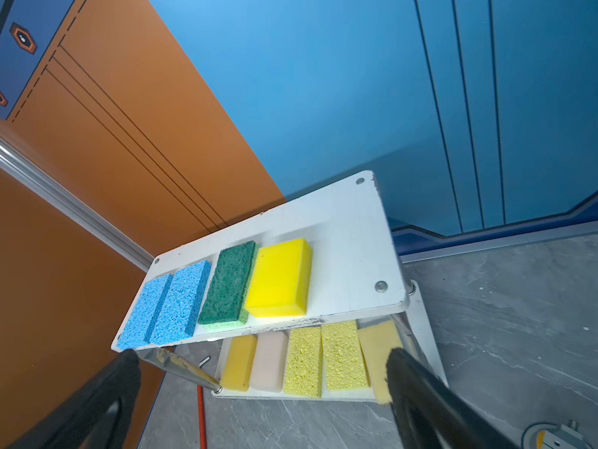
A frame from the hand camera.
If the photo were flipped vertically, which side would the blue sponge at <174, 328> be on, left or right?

left

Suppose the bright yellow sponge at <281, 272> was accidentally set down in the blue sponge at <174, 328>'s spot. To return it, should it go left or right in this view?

right

